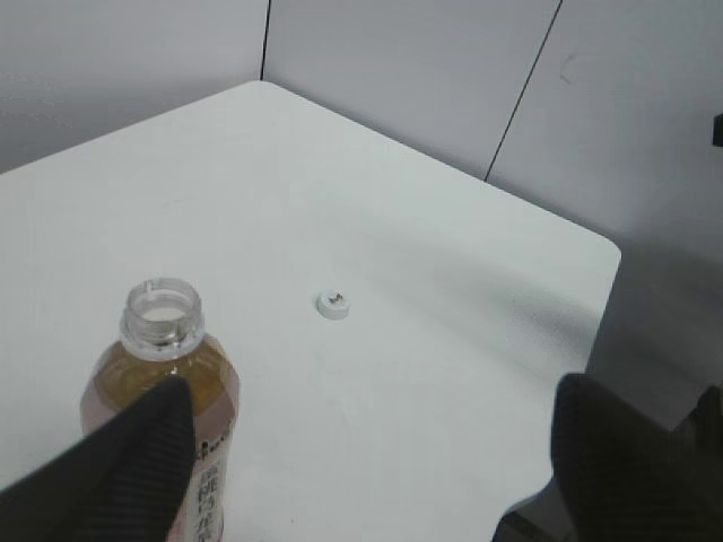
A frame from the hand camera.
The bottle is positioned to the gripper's left.
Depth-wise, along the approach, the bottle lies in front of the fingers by 7.8 cm.
